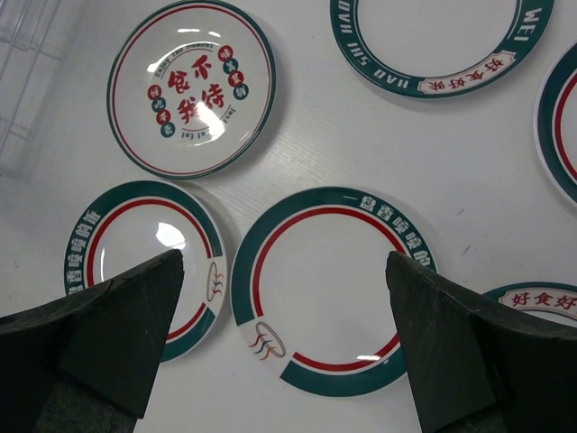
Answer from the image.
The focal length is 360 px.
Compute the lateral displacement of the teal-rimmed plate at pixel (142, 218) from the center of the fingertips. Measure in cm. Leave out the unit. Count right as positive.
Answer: -17.0
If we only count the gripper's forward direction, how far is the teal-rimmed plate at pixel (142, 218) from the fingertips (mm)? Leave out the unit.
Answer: 171
